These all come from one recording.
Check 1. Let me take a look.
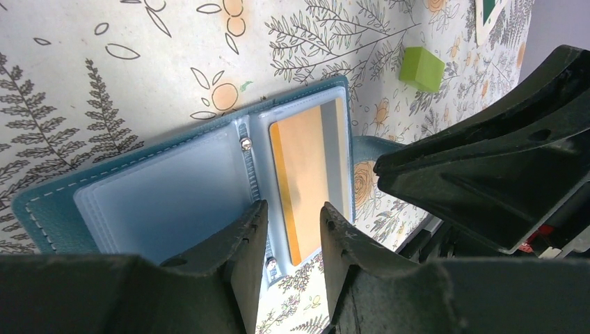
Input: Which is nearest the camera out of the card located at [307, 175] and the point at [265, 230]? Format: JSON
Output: {"value": "point at [265, 230]"}
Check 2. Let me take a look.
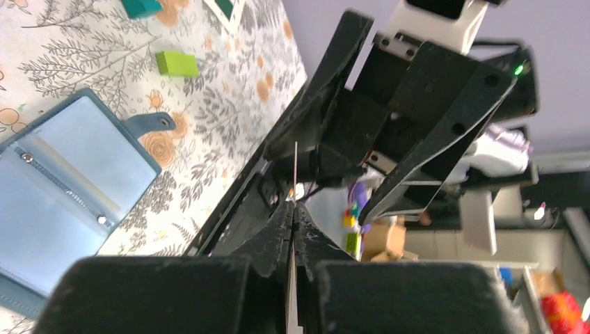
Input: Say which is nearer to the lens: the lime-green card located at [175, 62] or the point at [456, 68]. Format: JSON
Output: {"value": "point at [456, 68]"}
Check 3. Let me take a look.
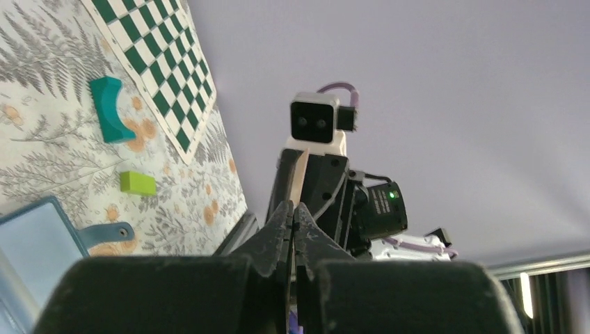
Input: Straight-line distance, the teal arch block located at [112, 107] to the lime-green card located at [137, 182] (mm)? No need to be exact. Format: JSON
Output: {"value_mm": 95}
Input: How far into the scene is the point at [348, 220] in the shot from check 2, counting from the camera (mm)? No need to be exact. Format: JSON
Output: {"value_mm": 891}
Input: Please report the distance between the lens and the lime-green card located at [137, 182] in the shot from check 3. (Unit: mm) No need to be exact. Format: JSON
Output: {"value_mm": 371}
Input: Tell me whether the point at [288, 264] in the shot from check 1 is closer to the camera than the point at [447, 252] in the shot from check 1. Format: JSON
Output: {"value": true}
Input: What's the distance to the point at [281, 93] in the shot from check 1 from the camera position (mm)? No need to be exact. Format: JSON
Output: {"value_mm": 148}
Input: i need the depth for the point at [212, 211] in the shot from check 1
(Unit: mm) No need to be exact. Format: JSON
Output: {"value_mm": 127}
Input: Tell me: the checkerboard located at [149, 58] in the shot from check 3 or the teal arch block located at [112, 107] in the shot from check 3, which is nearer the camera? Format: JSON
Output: {"value": "teal arch block"}
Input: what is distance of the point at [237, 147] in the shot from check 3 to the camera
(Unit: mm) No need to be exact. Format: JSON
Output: {"value_mm": 808}
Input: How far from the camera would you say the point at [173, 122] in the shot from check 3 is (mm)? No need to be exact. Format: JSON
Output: {"value_mm": 516}
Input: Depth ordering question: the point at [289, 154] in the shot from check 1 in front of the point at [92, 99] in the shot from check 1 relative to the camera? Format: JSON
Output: {"value": false}
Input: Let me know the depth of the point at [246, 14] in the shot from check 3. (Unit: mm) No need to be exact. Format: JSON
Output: {"value_mm": 731}
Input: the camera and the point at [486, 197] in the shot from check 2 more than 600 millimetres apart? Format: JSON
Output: {"value": true}
